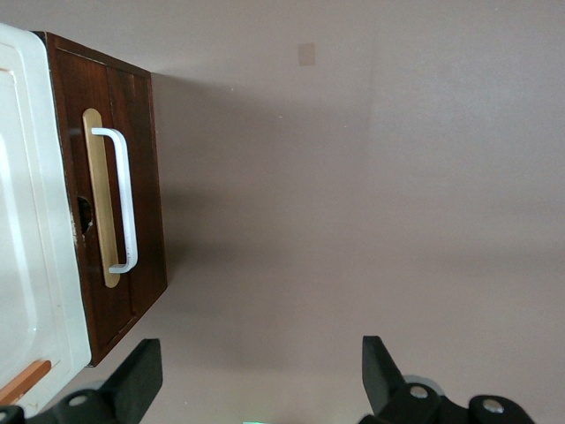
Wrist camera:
Prompt: Which border of the frame, left or right, lies nearest the thin orange-brown bar @ 22,381?
Response: Left

Prompt: In the camera image, with column numbers increasing leftward, does the thin orange-brown bar @ 22,381 have a larger or smaller column number than the gripper?
Response: Larger

